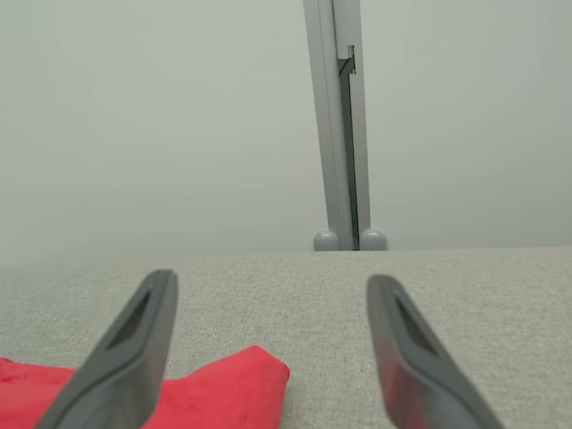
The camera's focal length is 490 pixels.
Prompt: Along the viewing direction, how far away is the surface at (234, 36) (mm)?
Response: ~642 millimetres

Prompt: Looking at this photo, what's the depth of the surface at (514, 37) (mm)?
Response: ~573 millimetres

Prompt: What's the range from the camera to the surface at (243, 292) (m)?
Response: ~0.379 metres

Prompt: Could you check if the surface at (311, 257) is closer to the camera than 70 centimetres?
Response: yes

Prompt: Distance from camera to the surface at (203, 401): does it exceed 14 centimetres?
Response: yes

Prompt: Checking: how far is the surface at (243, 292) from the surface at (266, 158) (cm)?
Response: ~35.4 centimetres

